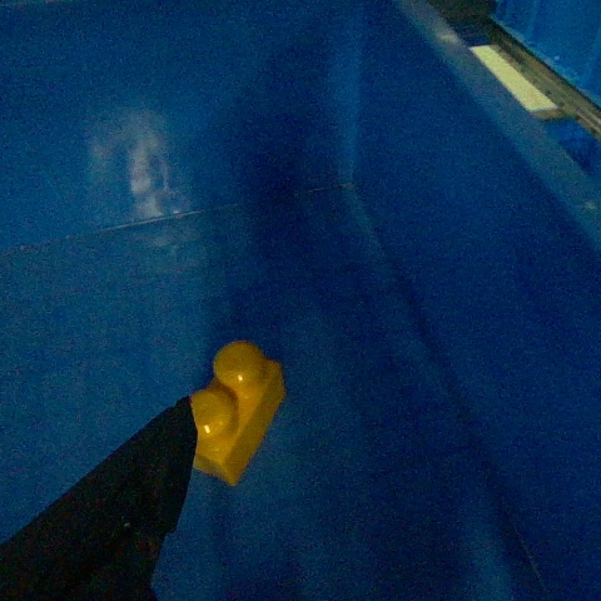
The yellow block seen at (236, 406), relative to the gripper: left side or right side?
left
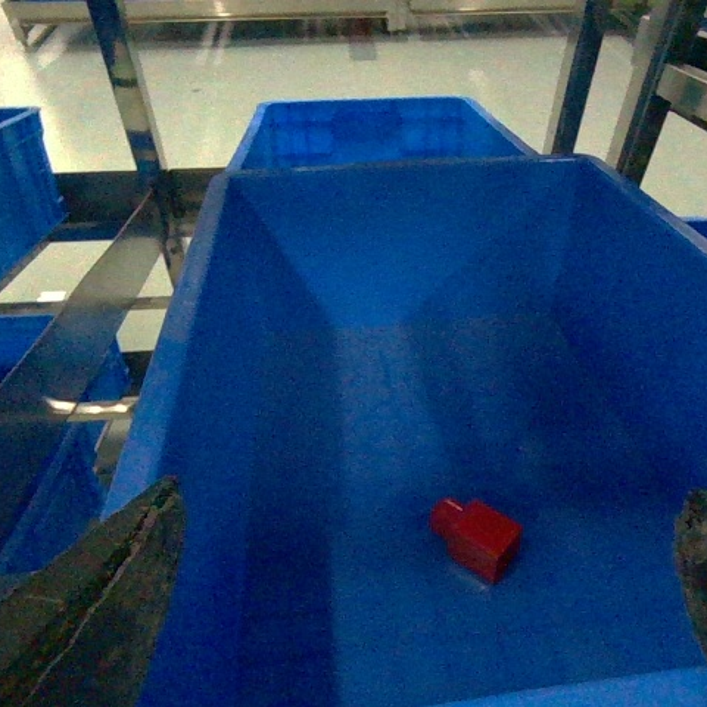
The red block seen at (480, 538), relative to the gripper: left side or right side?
right
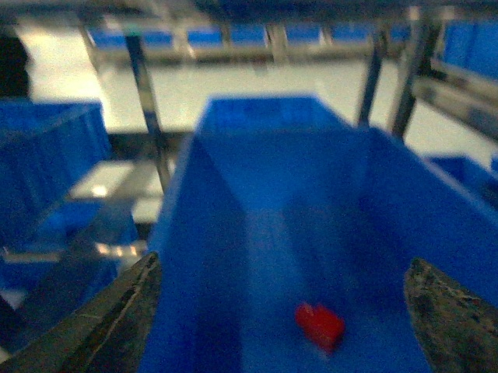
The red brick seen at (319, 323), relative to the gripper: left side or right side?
right
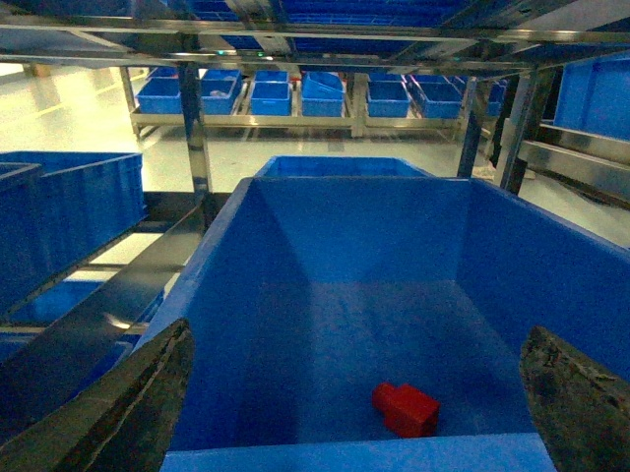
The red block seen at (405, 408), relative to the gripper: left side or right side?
right
